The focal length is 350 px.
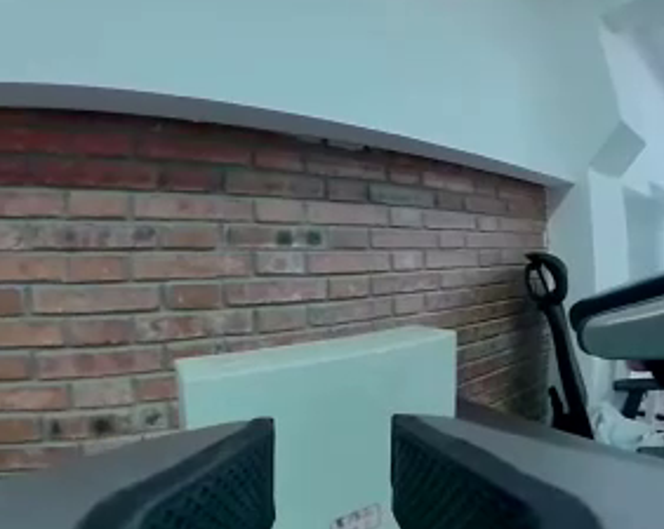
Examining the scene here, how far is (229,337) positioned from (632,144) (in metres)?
1.65

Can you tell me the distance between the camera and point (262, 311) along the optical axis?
74.0 centimetres

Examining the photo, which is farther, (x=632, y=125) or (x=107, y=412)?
(x=632, y=125)

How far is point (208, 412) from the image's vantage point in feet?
0.71

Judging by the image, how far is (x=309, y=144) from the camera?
799 mm

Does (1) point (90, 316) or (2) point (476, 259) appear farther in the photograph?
(2) point (476, 259)

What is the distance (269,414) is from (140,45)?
597 millimetres

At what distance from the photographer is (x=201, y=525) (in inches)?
3.31

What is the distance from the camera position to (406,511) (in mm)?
99

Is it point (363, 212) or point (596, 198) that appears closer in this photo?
point (363, 212)

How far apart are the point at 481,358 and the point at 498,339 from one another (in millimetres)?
105

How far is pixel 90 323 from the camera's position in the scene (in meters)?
0.57

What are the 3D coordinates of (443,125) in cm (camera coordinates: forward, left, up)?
(83.2, -28.2, 34.8)

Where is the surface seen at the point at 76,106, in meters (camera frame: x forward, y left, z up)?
(0.509, 0.447, 0.271)

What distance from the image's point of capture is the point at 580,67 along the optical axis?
1115 millimetres

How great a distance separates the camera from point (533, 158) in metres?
1.05

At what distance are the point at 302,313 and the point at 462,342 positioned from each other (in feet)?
1.81

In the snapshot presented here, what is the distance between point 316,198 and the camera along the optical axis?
808 mm

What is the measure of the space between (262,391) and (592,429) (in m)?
1.01

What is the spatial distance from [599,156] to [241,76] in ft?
4.34

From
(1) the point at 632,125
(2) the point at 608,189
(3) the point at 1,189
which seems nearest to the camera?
(3) the point at 1,189

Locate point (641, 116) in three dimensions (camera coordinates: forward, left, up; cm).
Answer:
(118.3, -135.2, 63.1)

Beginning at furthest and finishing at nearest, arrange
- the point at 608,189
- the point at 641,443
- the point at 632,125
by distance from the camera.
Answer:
the point at 608,189
the point at 632,125
the point at 641,443
